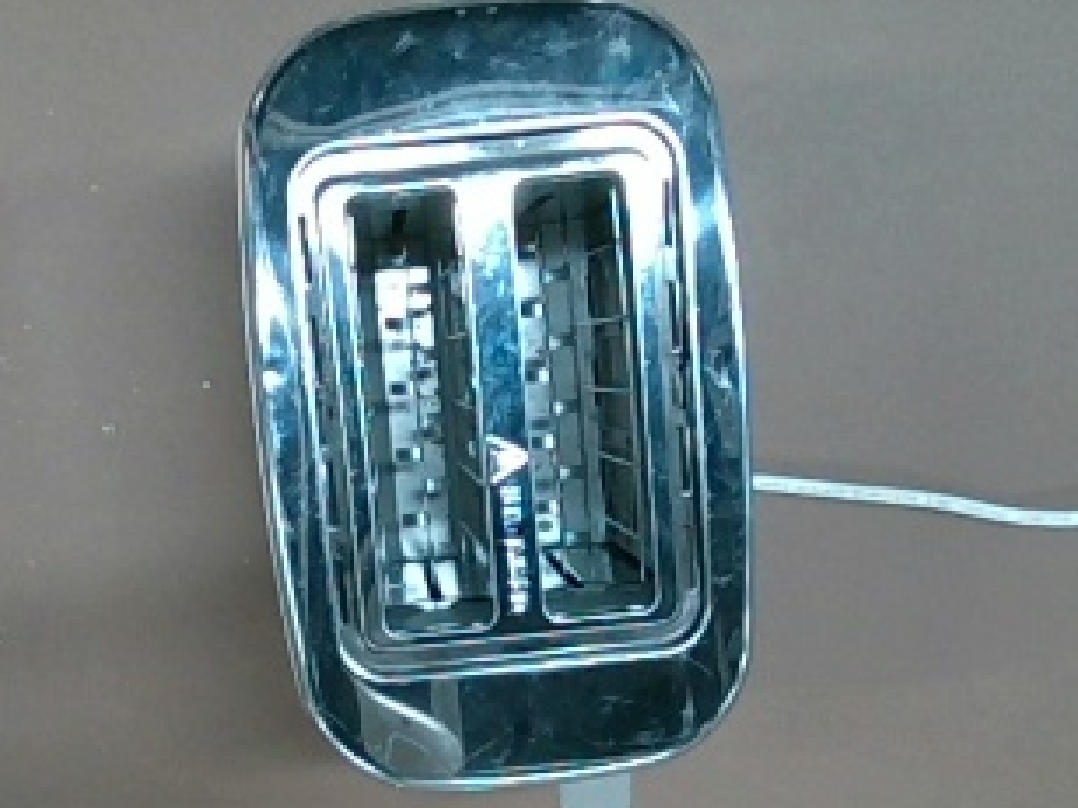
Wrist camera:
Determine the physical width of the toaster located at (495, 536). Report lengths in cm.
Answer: 15.4
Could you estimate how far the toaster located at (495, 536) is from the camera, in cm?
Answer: 44.1
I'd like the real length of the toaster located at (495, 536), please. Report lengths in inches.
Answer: 9.7
